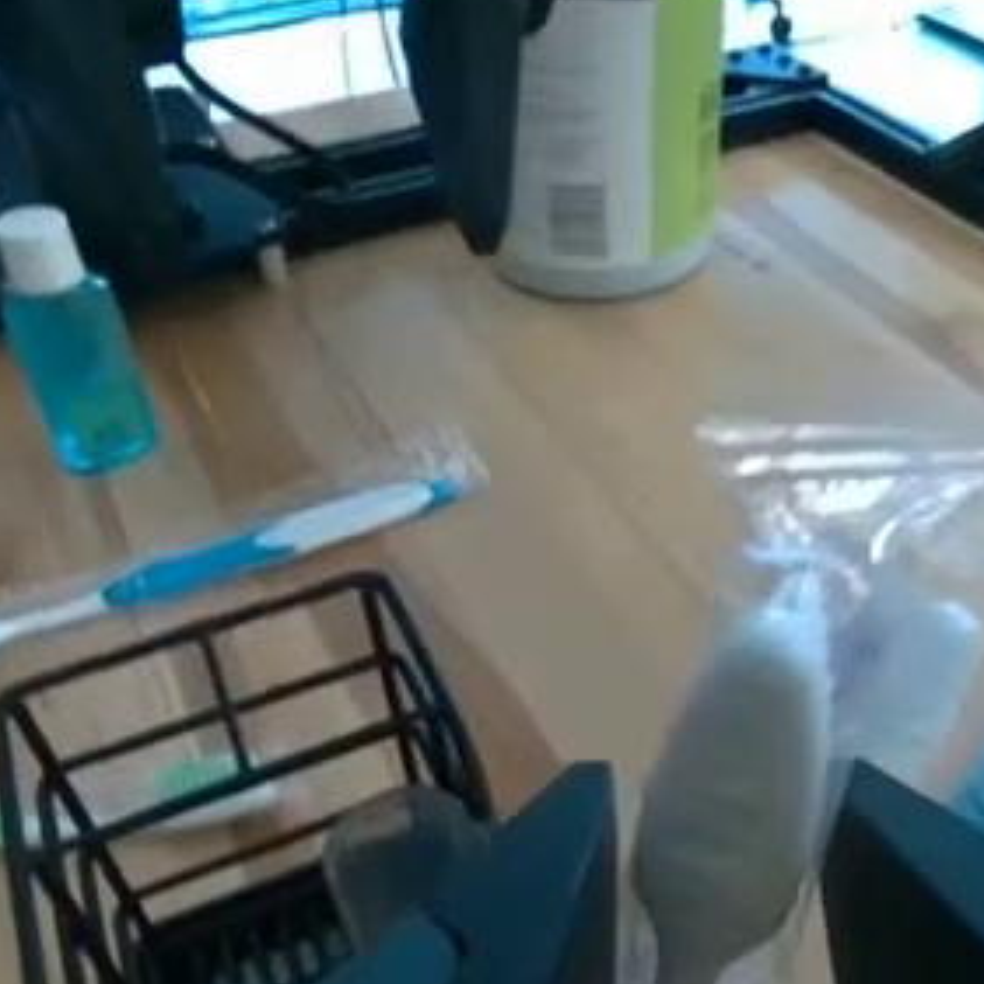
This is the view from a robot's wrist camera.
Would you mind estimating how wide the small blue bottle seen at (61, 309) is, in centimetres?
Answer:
3.6cm
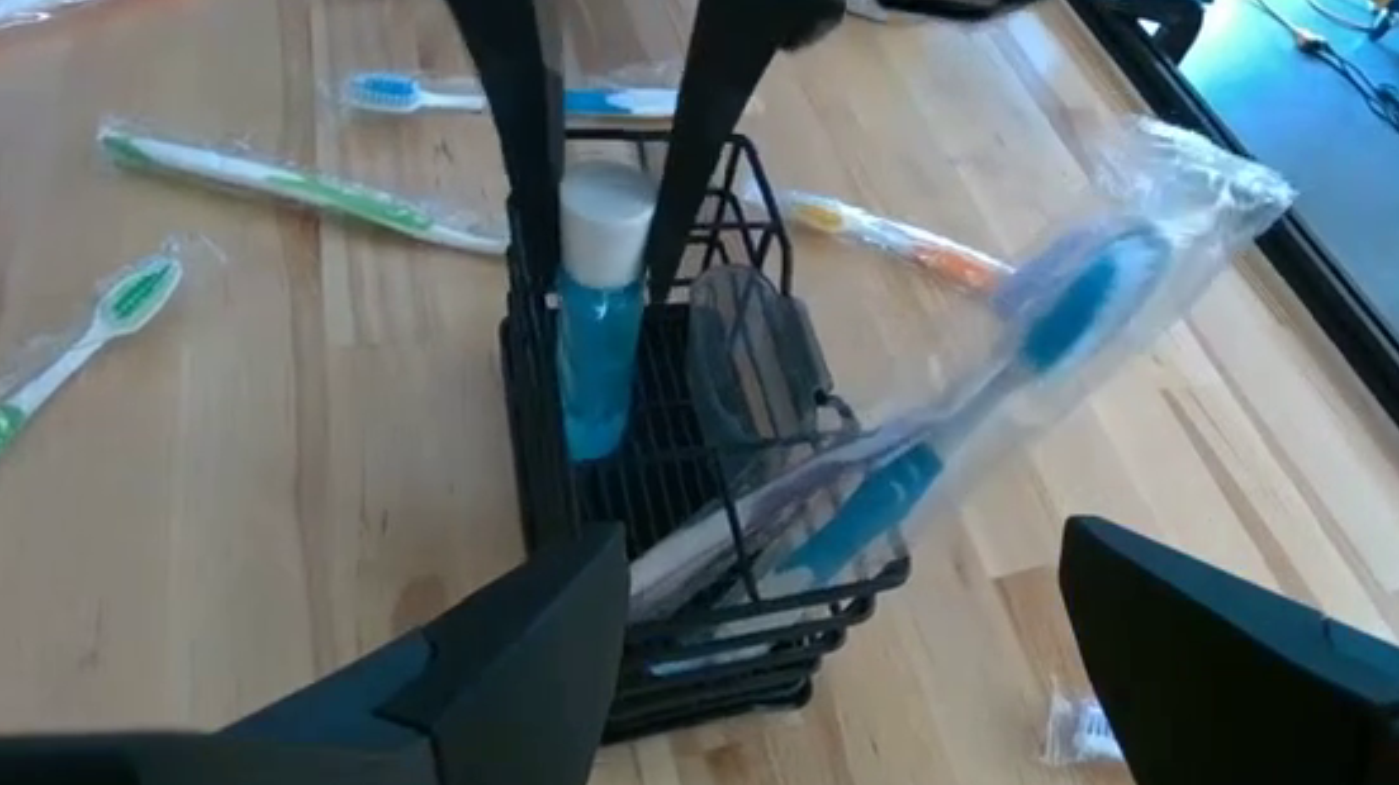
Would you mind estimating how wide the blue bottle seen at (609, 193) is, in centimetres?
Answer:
2.0cm
